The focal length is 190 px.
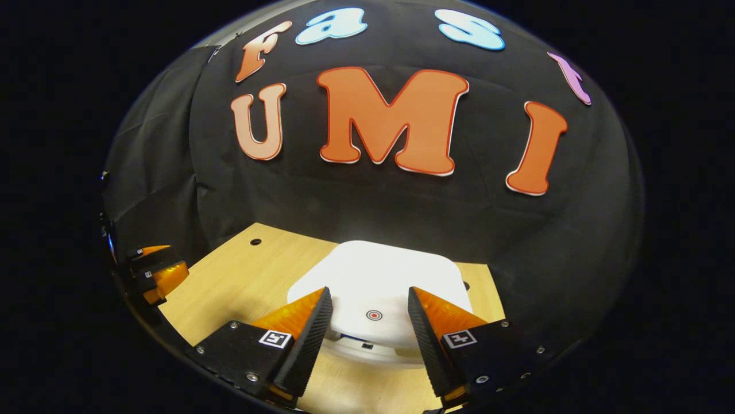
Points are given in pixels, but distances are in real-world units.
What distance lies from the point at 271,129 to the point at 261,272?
1.697 ft

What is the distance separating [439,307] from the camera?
0.349 feet

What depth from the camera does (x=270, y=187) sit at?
593mm

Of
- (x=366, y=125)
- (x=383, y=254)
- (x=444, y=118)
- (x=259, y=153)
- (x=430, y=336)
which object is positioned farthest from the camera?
(x=259, y=153)

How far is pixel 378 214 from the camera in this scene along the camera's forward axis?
52.8cm

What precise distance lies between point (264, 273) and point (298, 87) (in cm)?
63.9

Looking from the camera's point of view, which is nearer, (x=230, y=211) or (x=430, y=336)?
(x=430, y=336)

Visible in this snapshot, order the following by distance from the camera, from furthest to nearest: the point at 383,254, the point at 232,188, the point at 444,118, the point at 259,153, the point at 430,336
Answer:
the point at 232,188 > the point at 259,153 > the point at 444,118 > the point at 383,254 > the point at 430,336

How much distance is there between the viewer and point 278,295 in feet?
1.45

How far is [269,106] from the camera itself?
15.38 inches

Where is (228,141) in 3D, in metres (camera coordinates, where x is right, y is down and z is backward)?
(-0.541, -0.310, -0.498)

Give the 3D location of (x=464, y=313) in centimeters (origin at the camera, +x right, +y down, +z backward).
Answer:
(6.2, 7.5, -9.2)

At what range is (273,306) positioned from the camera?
40.1 cm

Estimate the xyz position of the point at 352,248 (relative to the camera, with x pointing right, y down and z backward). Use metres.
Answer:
(-0.026, 0.062, -0.276)

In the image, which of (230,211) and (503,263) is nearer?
(503,263)

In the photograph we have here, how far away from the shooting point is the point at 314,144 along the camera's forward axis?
0.44 m

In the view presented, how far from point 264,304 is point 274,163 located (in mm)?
491

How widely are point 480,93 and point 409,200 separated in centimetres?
35.8

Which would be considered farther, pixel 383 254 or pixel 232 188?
pixel 232 188

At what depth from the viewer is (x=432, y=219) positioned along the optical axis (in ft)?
1.60

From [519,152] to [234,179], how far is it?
962 millimetres

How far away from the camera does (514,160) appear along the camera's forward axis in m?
0.32

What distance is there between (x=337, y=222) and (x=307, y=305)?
19.50 inches
